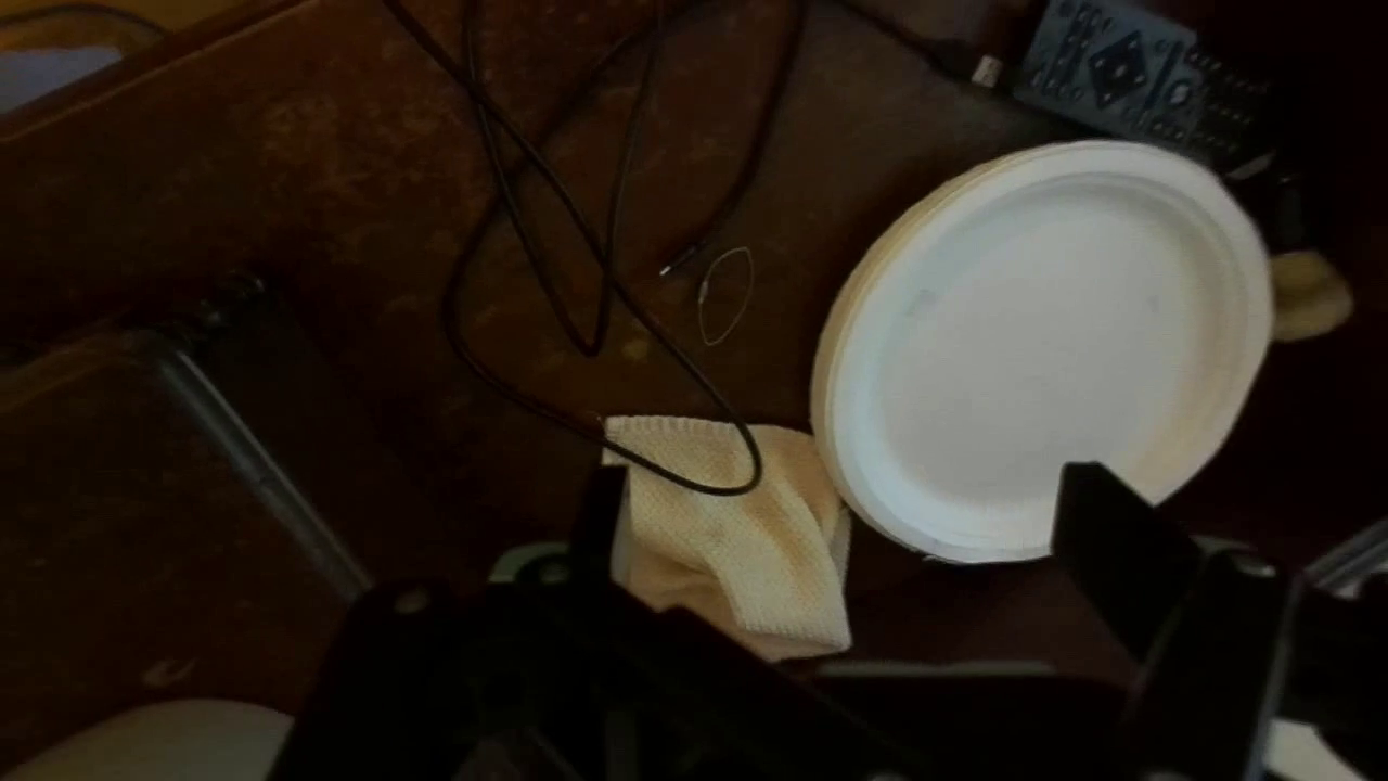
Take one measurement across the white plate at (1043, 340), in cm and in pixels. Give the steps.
Physical size ≈ 26.7 cm
Opposite edges: (821, 451), (1260, 242)
Apparent size = √((1260 − 821)² + (451 − 242)²) = 486 px
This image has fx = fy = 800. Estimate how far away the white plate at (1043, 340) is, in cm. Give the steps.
Depth = focal length × physical size / apparent size = 800 × 26.7 / 486 = 44.0 cm
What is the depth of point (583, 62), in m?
0.390
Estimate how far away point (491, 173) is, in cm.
40.8
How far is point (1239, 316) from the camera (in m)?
0.454
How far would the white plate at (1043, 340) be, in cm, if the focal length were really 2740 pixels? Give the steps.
Depth = focal length × physical size / apparent size = 2740 × 26.7 / 486 = 150.5 cm
